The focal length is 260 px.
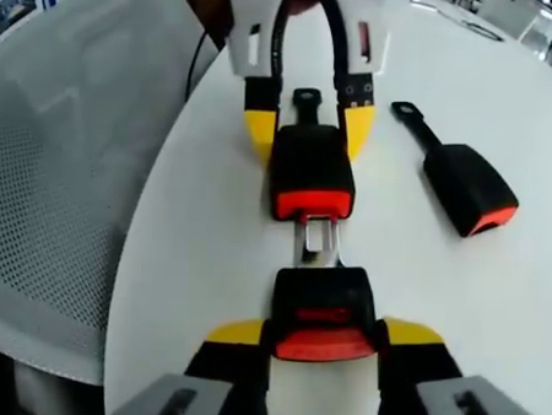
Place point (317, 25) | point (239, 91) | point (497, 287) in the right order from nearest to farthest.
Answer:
point (497, 287)
point (239, 91)
point (317, 25)

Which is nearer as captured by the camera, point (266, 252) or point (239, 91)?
point (266, 252)

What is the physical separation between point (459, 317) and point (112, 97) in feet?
1.049

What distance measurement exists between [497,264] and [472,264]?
0.078ft

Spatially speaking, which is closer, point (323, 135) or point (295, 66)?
point (323, 135)

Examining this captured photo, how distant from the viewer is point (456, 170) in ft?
0.481

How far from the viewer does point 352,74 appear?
0.465 feet

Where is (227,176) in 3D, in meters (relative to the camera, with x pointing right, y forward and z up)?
(-0.037, 0.197, 0.024)

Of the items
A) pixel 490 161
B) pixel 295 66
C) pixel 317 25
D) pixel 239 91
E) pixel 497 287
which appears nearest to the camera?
pixel 497 287

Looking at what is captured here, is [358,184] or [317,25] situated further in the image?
[317,25]

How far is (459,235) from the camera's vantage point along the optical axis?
0.148m

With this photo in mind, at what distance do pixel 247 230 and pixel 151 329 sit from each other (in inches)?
3.57

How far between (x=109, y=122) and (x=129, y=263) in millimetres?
125

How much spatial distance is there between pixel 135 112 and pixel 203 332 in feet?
0.688

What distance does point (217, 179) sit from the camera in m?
0.196

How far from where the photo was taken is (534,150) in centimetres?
19.3

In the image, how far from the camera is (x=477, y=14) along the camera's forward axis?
0.877 meters

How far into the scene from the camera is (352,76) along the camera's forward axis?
0.469ft

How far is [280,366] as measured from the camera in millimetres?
119

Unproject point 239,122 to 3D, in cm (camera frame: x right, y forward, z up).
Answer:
(-3.6, 23.5, 8.0)

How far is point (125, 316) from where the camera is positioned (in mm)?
140

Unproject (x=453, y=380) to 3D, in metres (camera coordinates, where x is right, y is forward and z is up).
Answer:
(0.048, 0.049, -0.050)

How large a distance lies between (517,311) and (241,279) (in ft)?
0.619
